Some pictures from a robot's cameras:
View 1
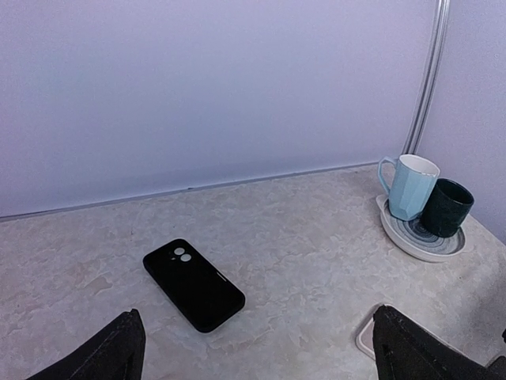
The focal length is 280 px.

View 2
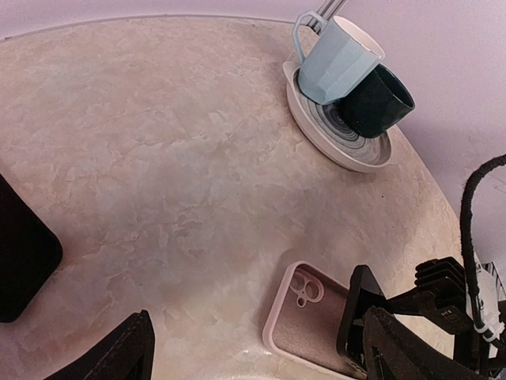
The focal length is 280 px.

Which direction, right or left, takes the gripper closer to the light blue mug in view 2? Right
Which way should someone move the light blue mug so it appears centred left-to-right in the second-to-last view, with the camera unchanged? Left
